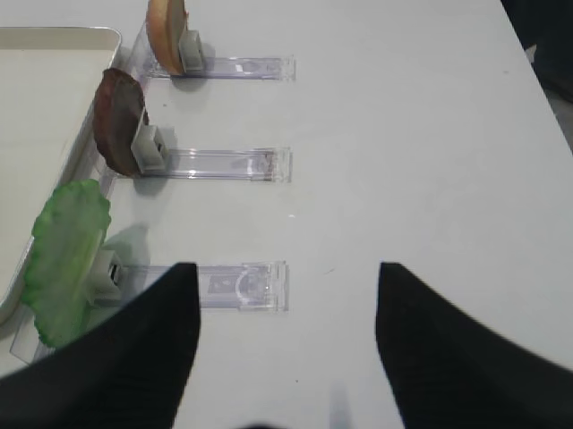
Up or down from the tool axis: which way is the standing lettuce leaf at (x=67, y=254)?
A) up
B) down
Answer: B
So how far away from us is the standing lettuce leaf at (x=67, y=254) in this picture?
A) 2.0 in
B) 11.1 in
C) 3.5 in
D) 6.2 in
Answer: B
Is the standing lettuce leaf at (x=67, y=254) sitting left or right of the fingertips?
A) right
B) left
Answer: B
